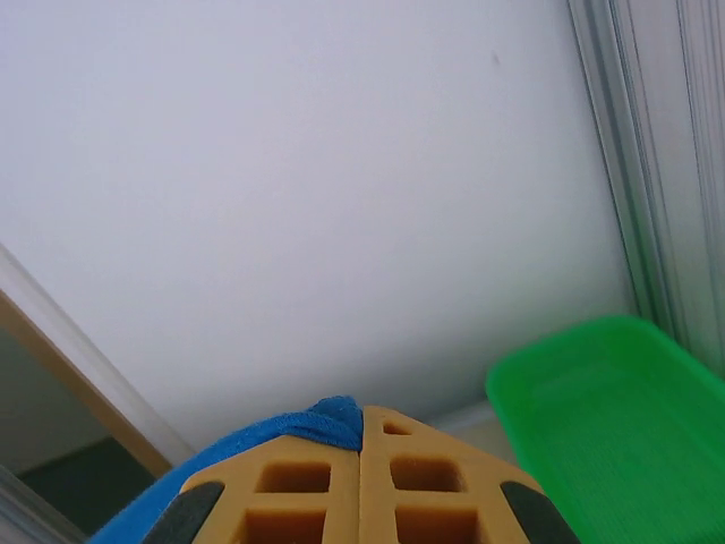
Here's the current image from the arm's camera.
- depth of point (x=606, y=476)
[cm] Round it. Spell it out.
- Sixty centimetres.
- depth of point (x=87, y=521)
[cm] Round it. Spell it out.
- Two hundred thirty centimetres.
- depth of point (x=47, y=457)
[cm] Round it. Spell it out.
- Two hundred ninety-seven centimetres.
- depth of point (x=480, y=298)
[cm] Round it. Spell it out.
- Seventy-seven centimetres.
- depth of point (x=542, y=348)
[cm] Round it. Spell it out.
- Seventy-two centimetres.
